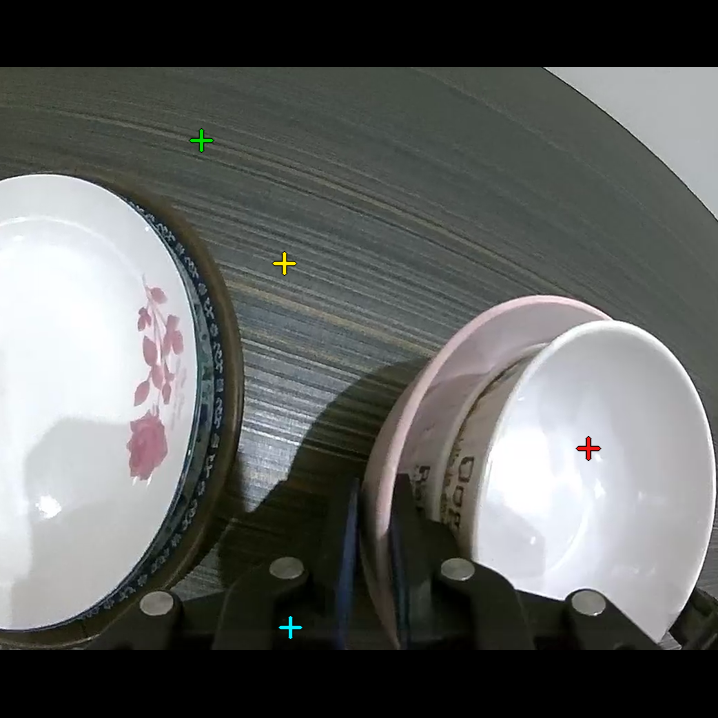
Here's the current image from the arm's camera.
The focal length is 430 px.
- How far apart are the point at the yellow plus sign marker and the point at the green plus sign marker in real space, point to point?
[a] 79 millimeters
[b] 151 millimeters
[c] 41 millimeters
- [a] 79 millimeters
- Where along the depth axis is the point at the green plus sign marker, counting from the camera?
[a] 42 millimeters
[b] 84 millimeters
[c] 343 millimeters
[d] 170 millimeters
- [d] 170 millimeters
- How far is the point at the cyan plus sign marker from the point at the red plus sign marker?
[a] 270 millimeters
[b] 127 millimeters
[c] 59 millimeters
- [b] 127 millimeters
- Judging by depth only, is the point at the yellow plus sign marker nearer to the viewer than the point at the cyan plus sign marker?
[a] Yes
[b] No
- [b] No
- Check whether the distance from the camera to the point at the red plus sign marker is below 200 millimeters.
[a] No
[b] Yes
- [b] Yes
